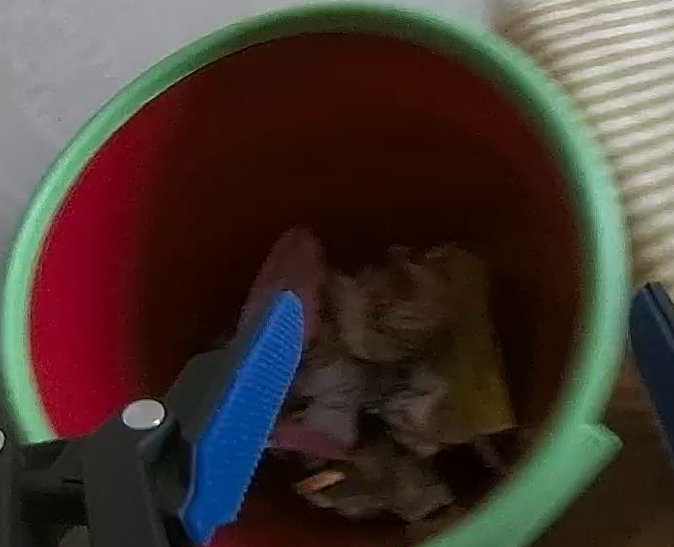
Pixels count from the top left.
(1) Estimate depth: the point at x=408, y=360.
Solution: Estimated at 0.336 meters.
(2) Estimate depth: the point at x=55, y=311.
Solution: Estimated at 0.246 meters.
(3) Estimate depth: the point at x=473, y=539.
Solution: Estimated at 0.162 meters.
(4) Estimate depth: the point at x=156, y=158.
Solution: Estimated at 0.286 meters.
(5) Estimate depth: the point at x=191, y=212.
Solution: Estimated at 0.324 meters.
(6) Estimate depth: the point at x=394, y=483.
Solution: Estimated at 0.329 meters.
